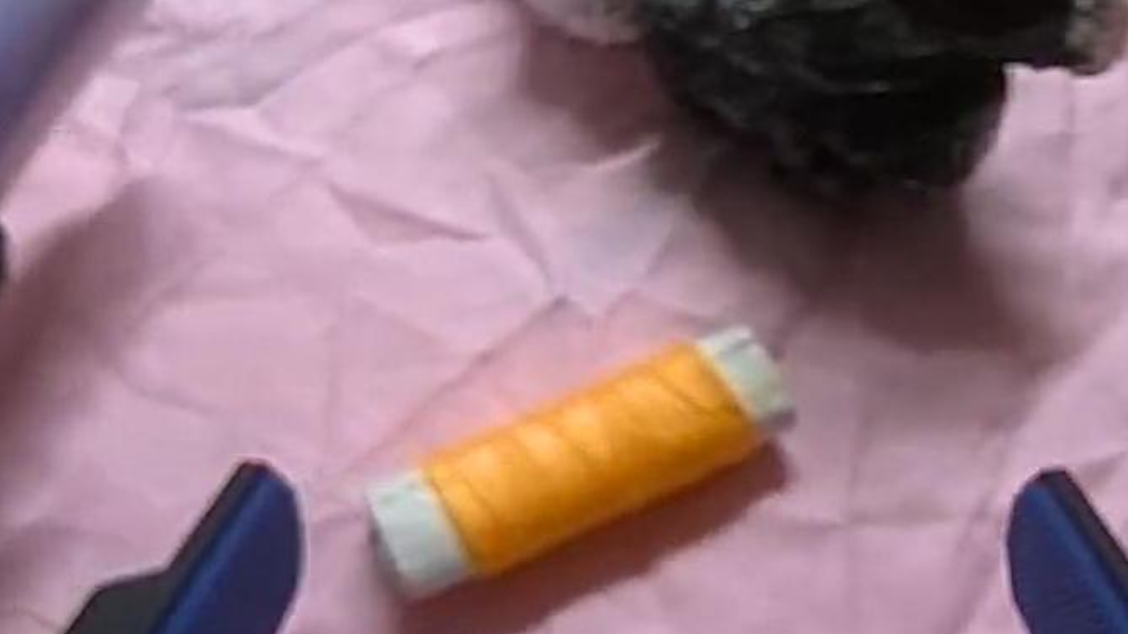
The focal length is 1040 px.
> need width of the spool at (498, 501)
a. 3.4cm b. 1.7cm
b
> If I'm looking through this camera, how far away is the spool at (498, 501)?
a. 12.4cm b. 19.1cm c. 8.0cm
a
